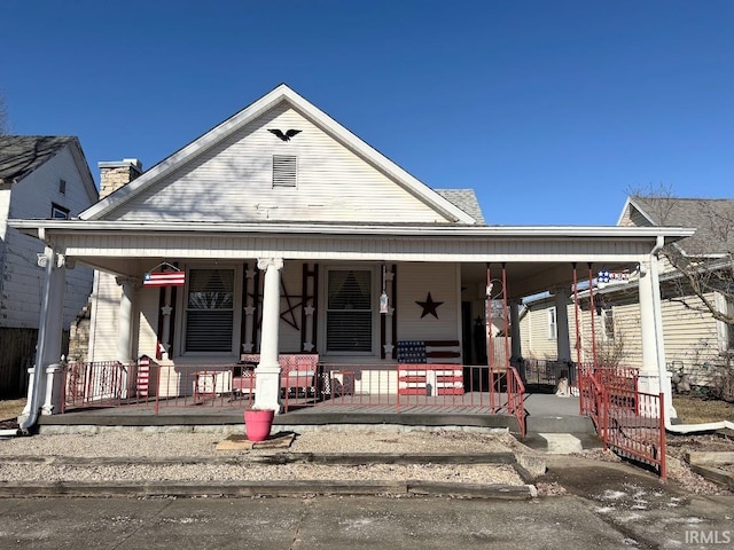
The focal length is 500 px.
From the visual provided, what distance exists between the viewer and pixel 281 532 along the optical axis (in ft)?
15.4

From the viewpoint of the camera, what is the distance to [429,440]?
798 centimetres

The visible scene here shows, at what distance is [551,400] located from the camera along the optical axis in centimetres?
1072

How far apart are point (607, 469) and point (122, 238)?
29.3ft

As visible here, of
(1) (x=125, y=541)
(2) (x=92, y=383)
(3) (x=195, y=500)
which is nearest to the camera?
(1) (x=125, y=541)

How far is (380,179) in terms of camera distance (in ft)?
40.3

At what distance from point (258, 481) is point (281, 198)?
7.65 m

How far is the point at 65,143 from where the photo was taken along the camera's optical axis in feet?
65.5

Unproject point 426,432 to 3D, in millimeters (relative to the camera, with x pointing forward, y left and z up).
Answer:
(8609, -1024, -2733)

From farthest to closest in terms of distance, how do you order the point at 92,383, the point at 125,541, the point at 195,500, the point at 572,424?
the point at 92,383 > the point at 572,424 > the point at 195,500 > the point at 125,541

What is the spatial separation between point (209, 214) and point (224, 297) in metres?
2.03

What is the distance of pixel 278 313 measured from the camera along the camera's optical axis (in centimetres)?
922

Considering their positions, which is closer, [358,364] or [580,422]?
[580,422]

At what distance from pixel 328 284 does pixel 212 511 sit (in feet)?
22.9

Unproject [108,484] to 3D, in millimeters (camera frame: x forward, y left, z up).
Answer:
(5828, 3035, -2456)

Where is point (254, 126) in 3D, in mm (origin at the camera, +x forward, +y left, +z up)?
(12477, 2838, 3731)

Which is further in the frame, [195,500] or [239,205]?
[239,205]

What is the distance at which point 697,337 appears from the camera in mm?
16000

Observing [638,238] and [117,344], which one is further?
[117,344]

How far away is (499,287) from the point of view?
53.4ft

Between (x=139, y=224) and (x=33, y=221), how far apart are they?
6.02 feet

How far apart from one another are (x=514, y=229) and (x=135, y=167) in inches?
416

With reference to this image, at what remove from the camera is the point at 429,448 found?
291 inches
